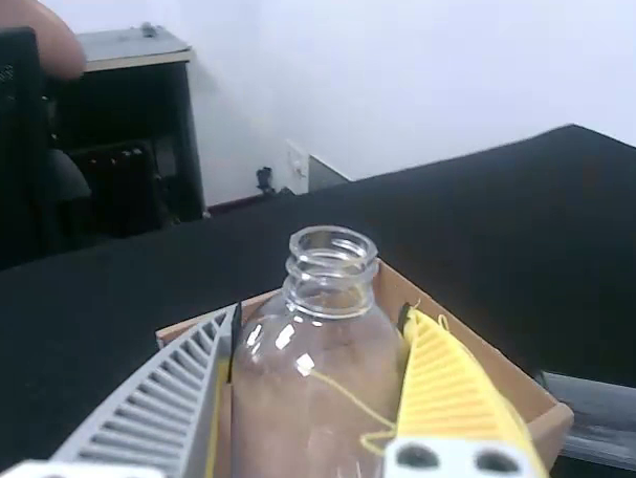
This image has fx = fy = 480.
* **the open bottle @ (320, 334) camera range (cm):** 10.9
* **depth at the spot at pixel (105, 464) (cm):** 7.6
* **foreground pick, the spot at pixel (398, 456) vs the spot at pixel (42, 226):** spot at pixel (398, 456)
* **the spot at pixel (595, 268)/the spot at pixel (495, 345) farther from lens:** spot at pixel (595, 268)
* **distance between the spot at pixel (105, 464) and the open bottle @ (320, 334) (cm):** 5.0
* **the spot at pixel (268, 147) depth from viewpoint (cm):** 175.9
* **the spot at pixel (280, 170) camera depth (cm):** 178.5
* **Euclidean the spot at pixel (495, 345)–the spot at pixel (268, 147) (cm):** 150.3
